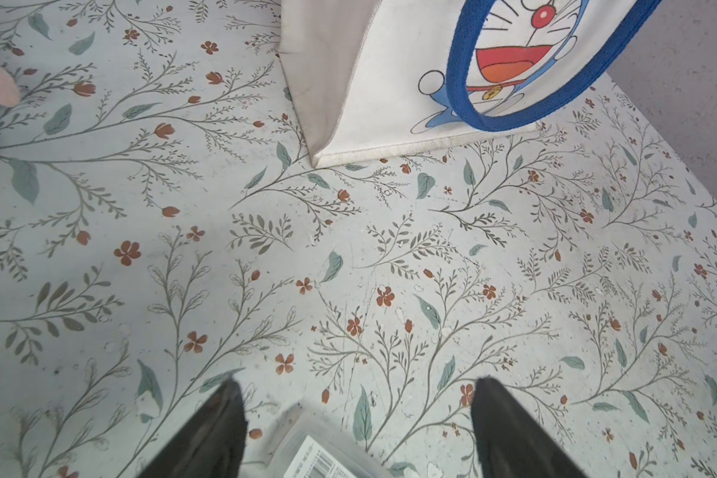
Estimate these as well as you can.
> Which side of the blue strap handle at pixel x=467, y=33 is its near side to the gripper, right or left, as the camera sees it?
1) right 2) left
2
> If the frame were rotated by two half-turns, where would the paper barcode label at pixel x=318, y=476 sit relative to the blue strap handle at pixel x=467, y=33, left or right?
1) left 2) right
1
> If the image were displayed upside down on a monitor, which of the blue strap handle at pixel x=467, y=33 or the paper barcode label at pixel x=318, y=476 would a viewer see further down the screen?
1) the blue strap handle 2) the paper barcode label
1
> Measuring in pixels up from the bottom edge of the photo, is the blue strap handle at pixel x=467, y=33 at a lesser height than the paper barcode label at pixel x=318, y=476?
1) no 2) yes
1
